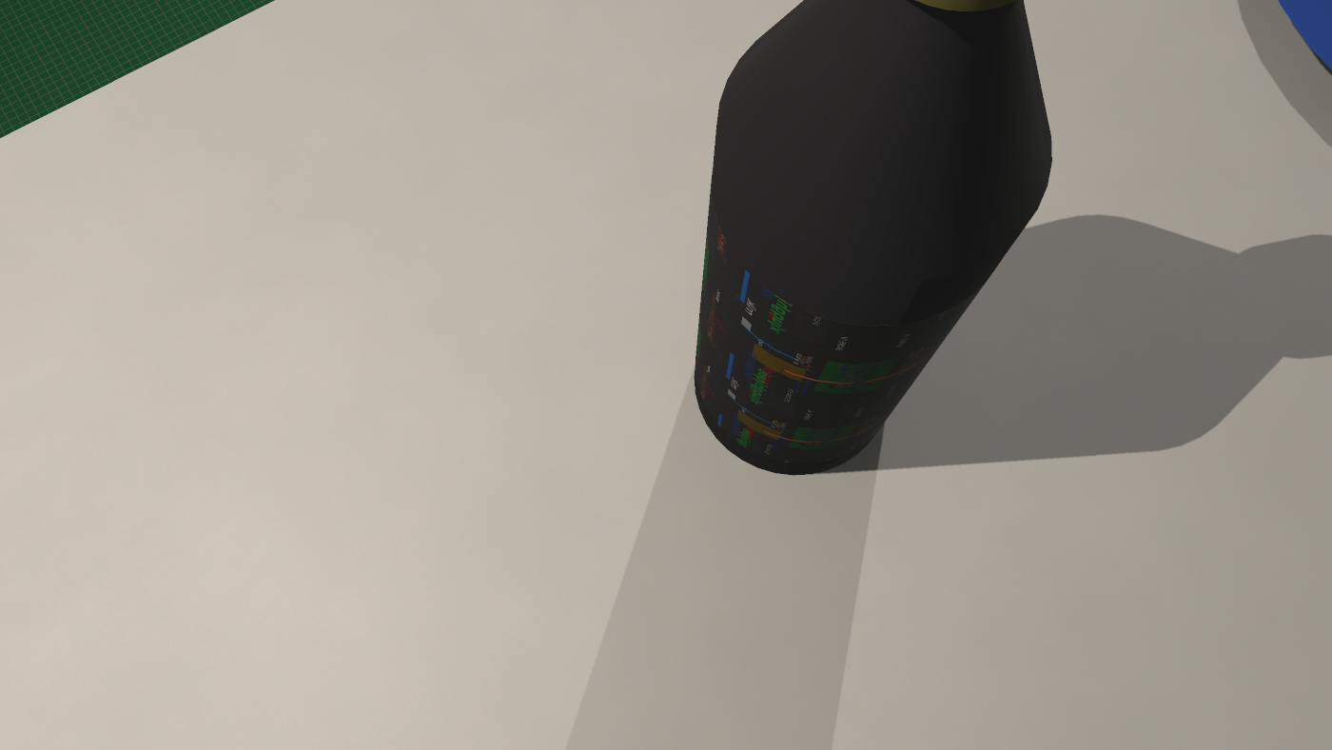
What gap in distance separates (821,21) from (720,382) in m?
0.130

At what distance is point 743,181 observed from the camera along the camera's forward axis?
7.24 inches

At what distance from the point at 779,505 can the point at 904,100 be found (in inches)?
7.15

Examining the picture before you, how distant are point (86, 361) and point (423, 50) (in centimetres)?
17.4

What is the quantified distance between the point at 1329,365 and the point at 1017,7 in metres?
0.261

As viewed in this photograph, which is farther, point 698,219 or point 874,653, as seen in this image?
point 698,219

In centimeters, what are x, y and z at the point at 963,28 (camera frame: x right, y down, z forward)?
(4.7, -5.4, 14.5)

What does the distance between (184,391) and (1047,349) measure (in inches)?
12.09

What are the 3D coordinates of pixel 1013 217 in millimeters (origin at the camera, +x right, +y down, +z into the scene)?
(67, -30, 179)

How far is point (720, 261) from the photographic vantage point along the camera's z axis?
0.715ft

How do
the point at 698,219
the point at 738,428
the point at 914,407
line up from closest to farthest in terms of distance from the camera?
1. the point at 738,428
2. the point at 914,407
3. the point at 698,219

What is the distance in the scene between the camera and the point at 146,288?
0.341 meters

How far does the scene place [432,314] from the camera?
33.8cm

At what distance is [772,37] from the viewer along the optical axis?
7.15 inches

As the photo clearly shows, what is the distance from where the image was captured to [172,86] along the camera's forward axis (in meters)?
0.373

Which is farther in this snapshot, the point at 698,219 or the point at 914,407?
the point at 698,219

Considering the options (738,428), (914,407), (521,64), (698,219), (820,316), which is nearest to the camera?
(820,316)

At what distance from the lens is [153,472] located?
31.7 cm

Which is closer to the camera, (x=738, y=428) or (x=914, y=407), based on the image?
(x=738, y=428)

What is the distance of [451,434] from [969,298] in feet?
0.614

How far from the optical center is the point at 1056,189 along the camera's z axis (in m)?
0.358

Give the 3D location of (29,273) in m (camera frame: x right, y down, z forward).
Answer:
(-0.235, -0.037, 0.343)

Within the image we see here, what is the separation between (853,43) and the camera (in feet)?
0.510
